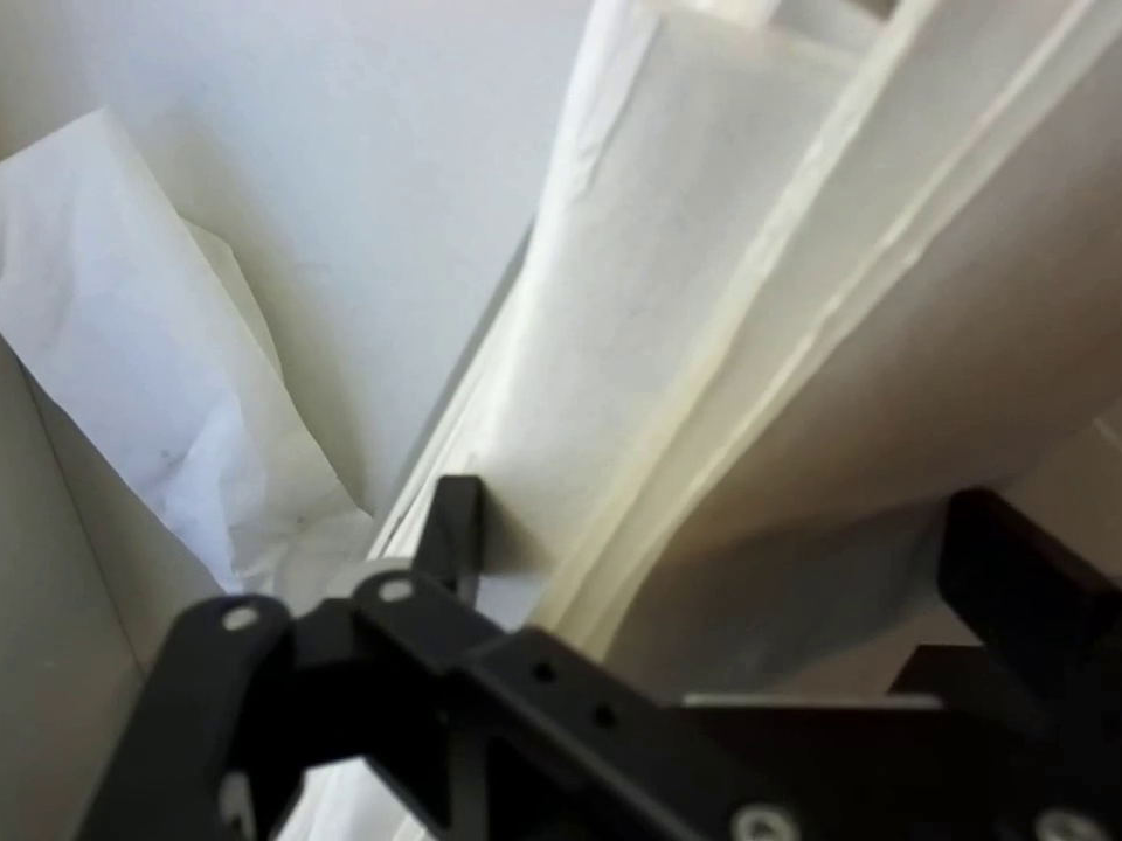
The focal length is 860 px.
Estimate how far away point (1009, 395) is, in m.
0.141
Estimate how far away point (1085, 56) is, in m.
0.103
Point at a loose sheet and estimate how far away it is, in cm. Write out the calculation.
Pixel: (144, 362)
Opposite edges: (86, 437), (256, 304)
Span in pixels = √((256 − 86)² + (437 − 304)²) = 216 px
Real span ≈ 8.4 cm
Depth = focal length × real span / span in pixels = 860 × 8.4 / 216 = 33.4 cm
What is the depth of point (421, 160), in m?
0.306
